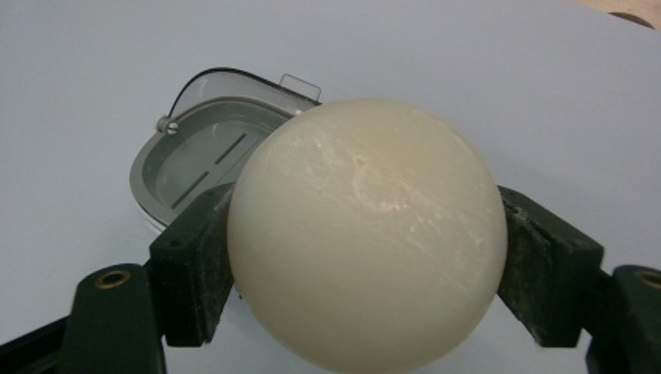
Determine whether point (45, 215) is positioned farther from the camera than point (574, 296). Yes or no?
Yes.

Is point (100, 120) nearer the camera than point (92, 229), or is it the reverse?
Point (92, 229).

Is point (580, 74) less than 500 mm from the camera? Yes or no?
Yes.

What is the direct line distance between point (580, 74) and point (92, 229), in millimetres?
Around 325 mm.

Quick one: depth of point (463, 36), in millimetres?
Around 236 mm.

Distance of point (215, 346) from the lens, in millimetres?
Around 177 mm.

